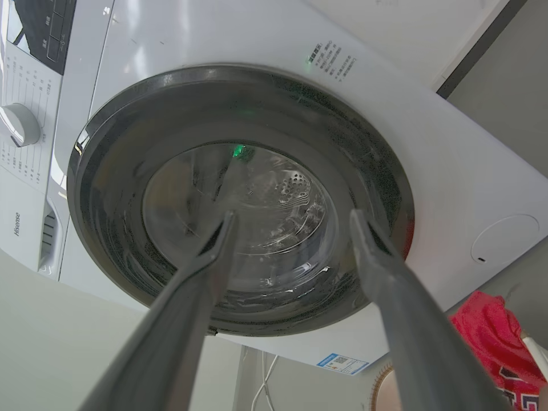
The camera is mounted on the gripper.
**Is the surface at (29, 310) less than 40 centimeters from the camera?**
Nope

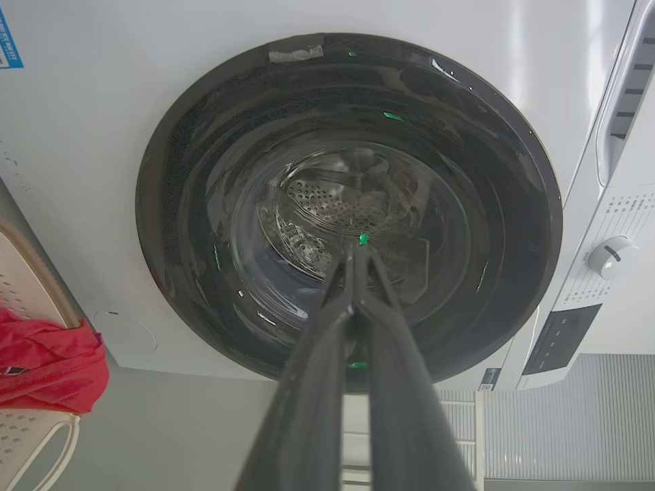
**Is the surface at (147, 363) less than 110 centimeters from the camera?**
Yep

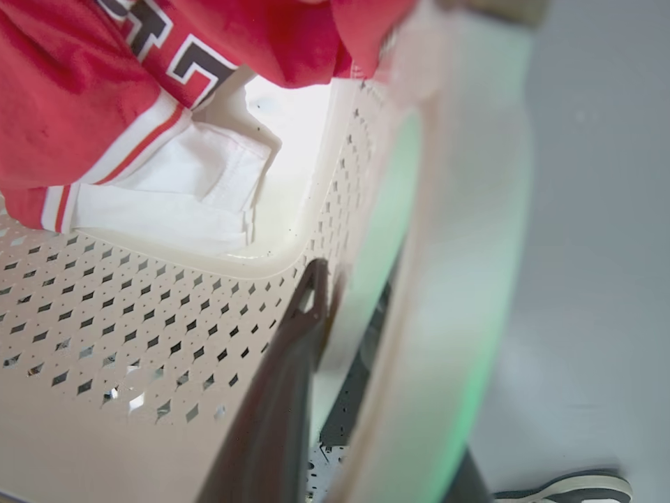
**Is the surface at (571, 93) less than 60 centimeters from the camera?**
Yep

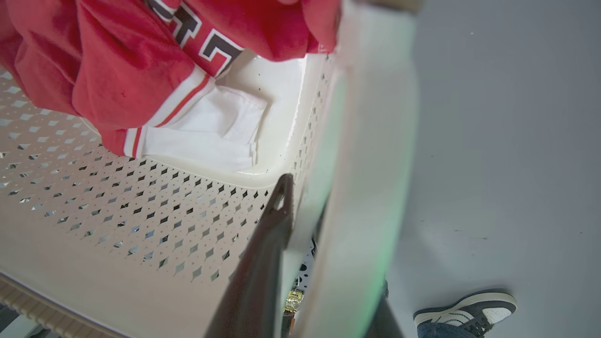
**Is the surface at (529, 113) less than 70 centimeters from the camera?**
Yep

